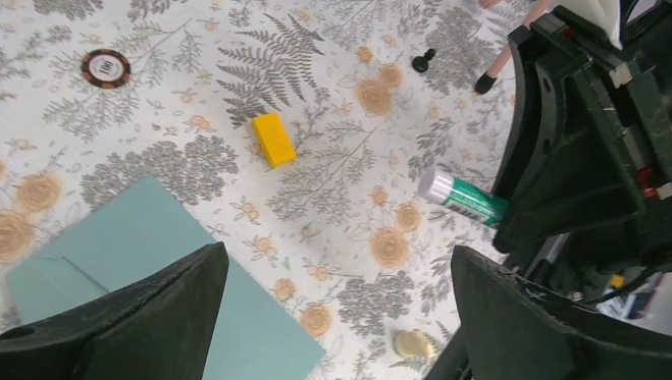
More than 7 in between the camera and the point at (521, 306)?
No.
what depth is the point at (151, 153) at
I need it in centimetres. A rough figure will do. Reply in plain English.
The z-distance from the camera to the point at (151, 153) is 39 cm.
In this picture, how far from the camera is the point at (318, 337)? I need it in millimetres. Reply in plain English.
The range from the camera to the point at (318, 337) is 388 mm.
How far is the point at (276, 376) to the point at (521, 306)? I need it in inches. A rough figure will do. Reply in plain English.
Taking depth into account, the point at (276, 376) and the point at (521, 306) are 12 in apart.
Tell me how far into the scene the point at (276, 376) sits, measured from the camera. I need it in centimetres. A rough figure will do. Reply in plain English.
The camera is separated from the point at (276, 376) by 36 cm.
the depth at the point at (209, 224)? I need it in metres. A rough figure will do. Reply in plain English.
The point at (209, 224) has a depth from the camera of 0.39 m.
